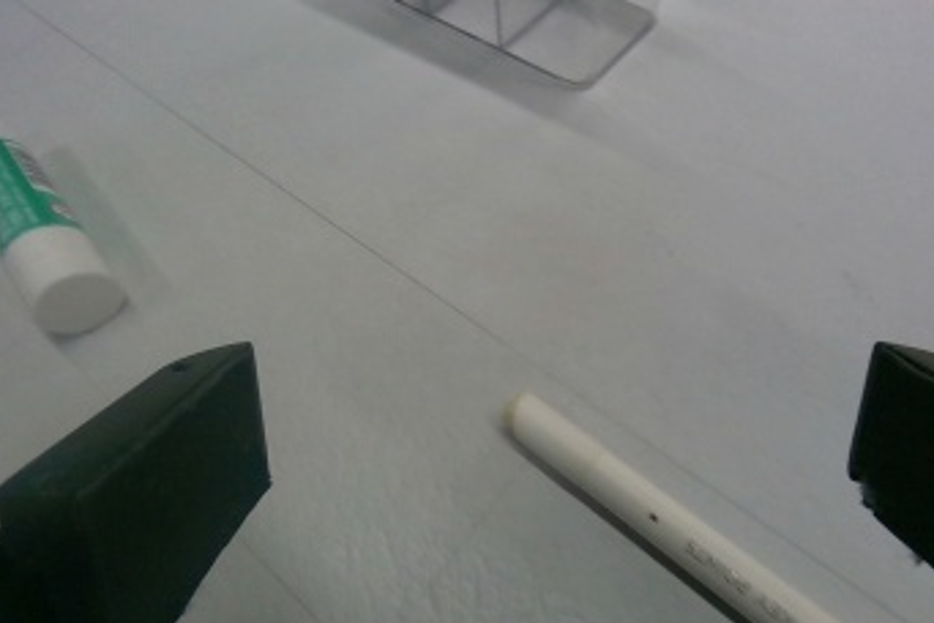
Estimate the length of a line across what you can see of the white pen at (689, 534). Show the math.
Real size ≈ 1.2 cm
Endpoints: (672, 557), (700, 520)
Size in pixels = √((700 - 672)² + (557 - 520)²) = 46 px
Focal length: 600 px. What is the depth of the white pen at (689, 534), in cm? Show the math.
Depth = focal length × real size / size in pixels = 600 × 1.2 / 46 = 15.7 cm
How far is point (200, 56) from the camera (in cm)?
26.4
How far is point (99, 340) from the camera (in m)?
0.198
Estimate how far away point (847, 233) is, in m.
0.202
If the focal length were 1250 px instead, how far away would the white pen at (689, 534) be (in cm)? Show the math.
Depth = focal length × real size / size in pixels = 1250 × 1.2 / 46 = 32.6 cm
